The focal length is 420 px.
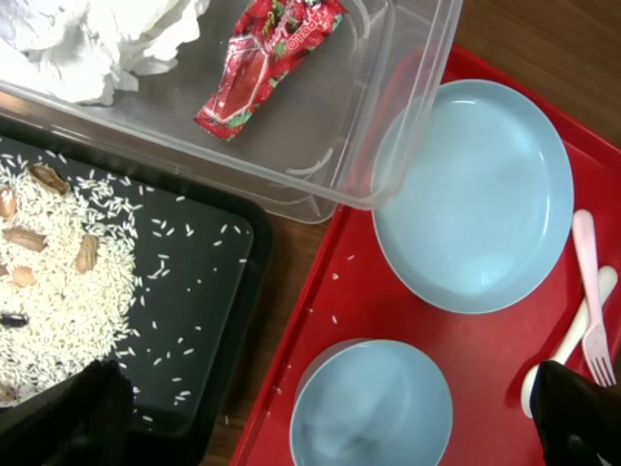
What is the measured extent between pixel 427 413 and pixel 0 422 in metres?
0.319

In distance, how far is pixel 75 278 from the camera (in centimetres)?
28.1

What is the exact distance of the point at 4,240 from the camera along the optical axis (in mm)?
272

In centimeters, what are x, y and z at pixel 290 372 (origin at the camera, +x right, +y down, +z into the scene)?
(-1.5, 10.4, 31.6)

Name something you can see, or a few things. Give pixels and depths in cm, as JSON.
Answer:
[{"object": "red serving tray", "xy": [485, 350], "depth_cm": 35.3}, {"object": "pale blue round plate", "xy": [474, 194], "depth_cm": 34.3}, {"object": "pale blue bowl", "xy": [369, 408], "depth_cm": 33.0}]

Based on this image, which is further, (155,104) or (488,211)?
(488,211)

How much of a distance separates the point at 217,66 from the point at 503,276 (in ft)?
0.922

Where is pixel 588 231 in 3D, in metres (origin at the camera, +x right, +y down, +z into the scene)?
(0.248, -0.002, 0.360)

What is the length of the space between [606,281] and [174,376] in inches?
14.84

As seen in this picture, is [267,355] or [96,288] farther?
[267,355]

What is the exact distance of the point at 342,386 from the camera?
32.4 centimetres

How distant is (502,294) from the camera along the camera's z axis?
342 millimetres

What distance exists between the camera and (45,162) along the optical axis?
10.88 inches

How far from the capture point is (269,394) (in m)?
0.312

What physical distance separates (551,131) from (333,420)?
29.3cm

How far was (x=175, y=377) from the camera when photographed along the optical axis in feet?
0.976

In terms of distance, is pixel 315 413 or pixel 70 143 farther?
pixel 315 413

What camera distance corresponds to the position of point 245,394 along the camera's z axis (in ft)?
1.015
